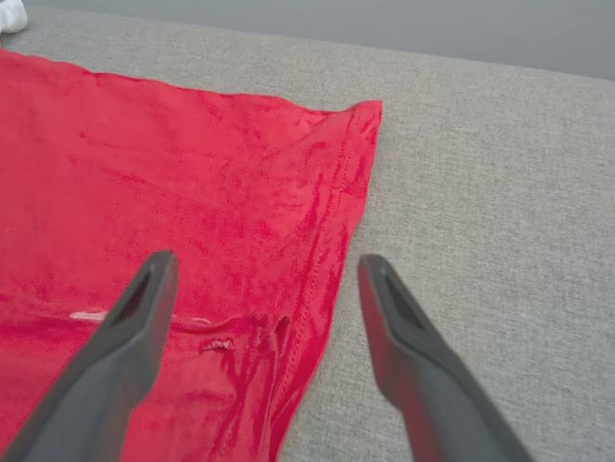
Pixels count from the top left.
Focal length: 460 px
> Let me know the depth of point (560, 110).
30.7 cm.
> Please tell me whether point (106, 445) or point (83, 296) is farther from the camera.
Point (83, 296).
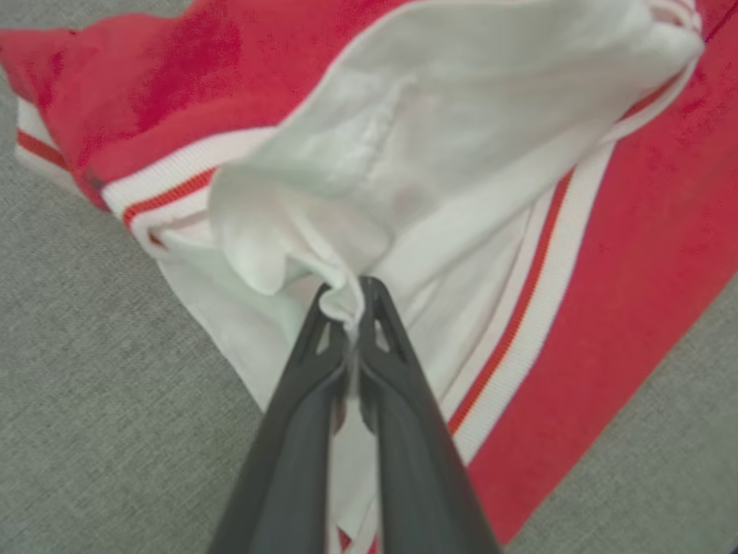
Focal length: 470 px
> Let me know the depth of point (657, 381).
15.3 cm.
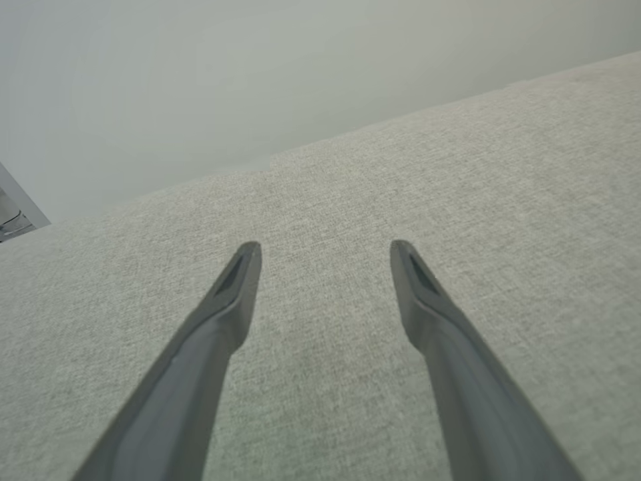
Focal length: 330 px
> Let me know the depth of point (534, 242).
13.7 cm.
